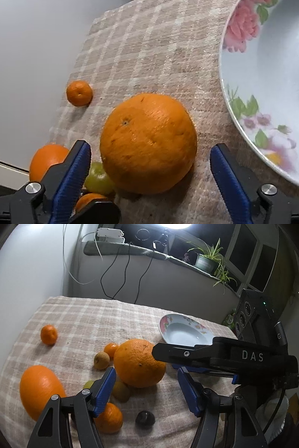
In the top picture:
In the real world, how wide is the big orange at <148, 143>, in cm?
6.6 cm

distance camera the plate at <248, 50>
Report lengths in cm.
13.9 cm

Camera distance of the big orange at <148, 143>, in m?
0.127 m

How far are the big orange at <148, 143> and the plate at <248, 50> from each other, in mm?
93 mm

